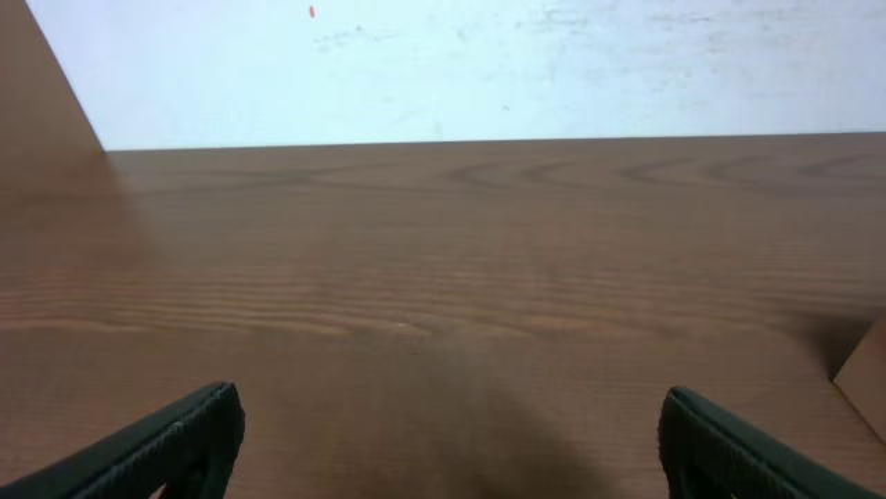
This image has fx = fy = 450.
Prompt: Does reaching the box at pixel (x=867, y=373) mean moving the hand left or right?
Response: Right.

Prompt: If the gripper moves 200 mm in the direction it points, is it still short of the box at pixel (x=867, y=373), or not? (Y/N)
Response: N.

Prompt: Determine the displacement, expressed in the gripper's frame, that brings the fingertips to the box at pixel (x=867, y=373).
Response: 238 mm right, 101 mm down, 125 mm forward.

